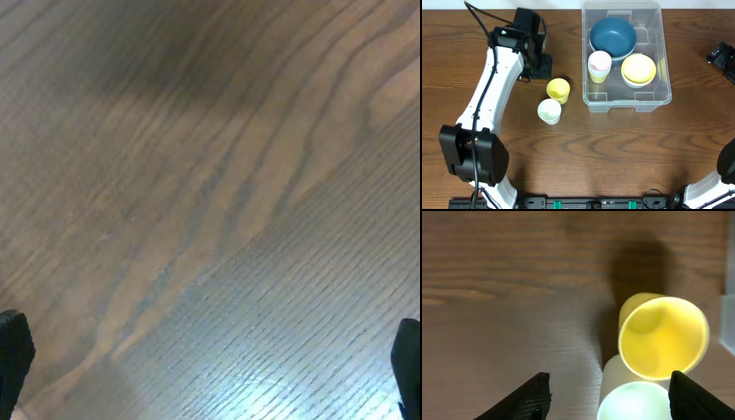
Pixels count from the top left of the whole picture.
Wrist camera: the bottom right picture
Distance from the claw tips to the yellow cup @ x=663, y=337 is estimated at 15 centimeters.
